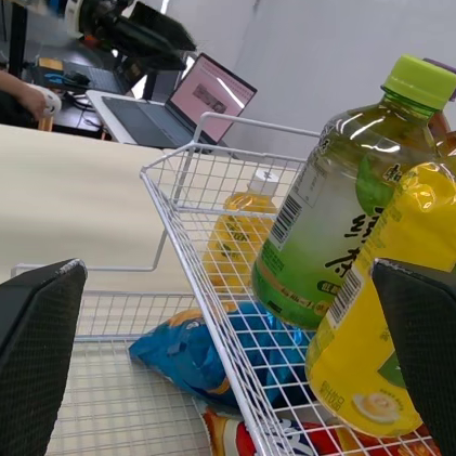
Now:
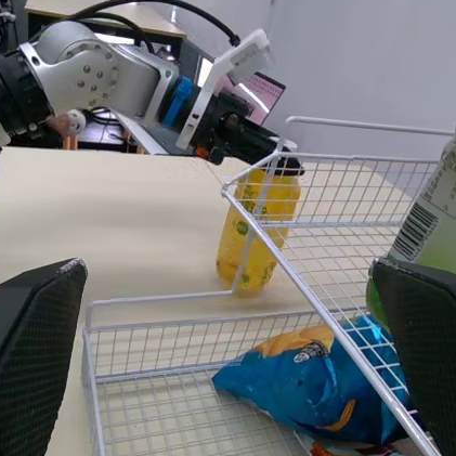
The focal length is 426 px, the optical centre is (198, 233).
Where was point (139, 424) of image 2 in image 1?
hidden
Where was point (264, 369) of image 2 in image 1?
[168, 339]
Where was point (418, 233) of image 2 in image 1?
[288, 220]
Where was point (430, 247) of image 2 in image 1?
[294, 232]
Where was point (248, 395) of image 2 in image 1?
[155, 362]
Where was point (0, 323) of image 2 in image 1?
on the gripper
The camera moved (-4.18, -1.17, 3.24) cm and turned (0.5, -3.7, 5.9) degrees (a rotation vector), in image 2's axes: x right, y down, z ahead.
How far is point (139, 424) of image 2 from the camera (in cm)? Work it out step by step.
Same point in image 1: hidden, so can't triangulate
Depth ≈ 34.8 cm
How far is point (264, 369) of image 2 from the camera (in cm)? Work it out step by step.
Same point in image 1: (168, 339)
Lens distortion: small
With the camera's turn undone = (168, 339) rotated by (-0.5, 3.7, -5.9) degrees = (207, 344)
Disparity in x = 207 − 264 = -57 px
Pixels from centre = 207 − 198 = 9 px
Depth = (focal length × move right − pixels from centre × move ahead) / disparity = (426 × (-4.18) − 9 × 3.24) / (-57) = (-1780.68 − 29.16) / (-57) = -1809.84 / (-57) = 31.8 cm
